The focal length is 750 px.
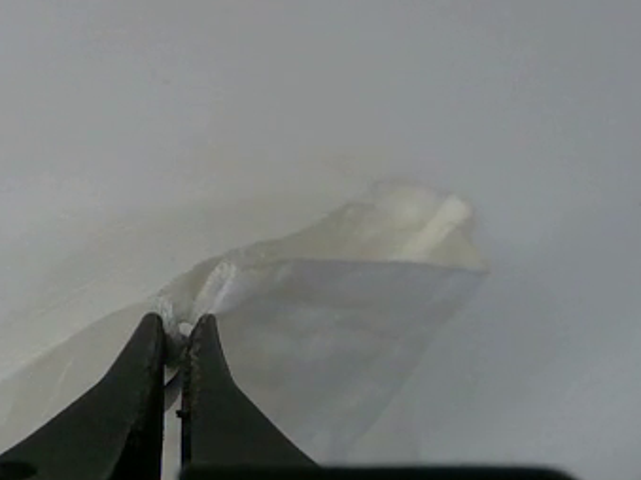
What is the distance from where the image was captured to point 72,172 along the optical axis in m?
0.462

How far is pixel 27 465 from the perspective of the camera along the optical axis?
7.2 cm

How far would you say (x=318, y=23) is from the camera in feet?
1.665

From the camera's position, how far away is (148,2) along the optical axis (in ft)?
1.623

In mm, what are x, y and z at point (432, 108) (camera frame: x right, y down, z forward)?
(72, -86, 504)

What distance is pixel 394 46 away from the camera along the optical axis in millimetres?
511

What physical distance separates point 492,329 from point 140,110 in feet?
0.861

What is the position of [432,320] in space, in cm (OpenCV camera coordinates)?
(6.7, 4.9, 47.2)

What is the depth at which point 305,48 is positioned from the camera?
50.2 centimetres

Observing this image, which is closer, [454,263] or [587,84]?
[454,263]

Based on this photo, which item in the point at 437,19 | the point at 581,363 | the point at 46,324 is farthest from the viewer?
the point at 437,19

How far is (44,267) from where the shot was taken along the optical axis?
0.446 m

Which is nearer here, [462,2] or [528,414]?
[528,414]

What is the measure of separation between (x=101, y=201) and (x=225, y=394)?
1.261 feet

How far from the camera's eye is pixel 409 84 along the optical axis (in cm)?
50.6

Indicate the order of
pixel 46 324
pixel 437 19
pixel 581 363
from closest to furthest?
pixel 46 324
pixel 581 363
pixel 437 19

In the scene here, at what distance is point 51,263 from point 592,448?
13.67 inches

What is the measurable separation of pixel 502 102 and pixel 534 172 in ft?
0.167

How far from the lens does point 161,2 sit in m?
0.496

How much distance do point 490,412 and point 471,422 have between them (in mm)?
13

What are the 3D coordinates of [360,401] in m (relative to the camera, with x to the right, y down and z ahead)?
(0.023, 0.097, 0.455)

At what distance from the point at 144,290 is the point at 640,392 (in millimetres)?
308

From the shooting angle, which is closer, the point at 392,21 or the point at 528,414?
the point at 528,414
